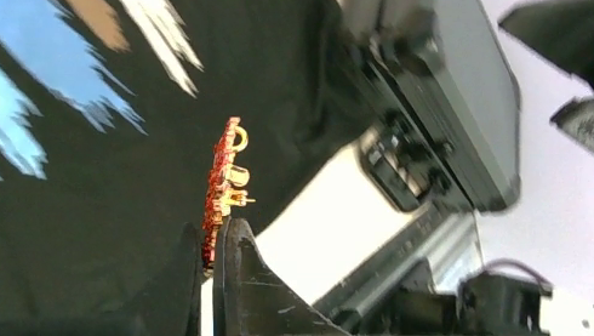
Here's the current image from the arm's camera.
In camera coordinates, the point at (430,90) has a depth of 552 millimetres.
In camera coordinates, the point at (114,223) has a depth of 329 millimetres.
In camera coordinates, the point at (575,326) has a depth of 525 millimetres.
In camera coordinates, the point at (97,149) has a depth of 323 millimetres.
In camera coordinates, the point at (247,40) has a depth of 458 millimetres.
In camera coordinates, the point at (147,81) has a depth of 362 millimetres.
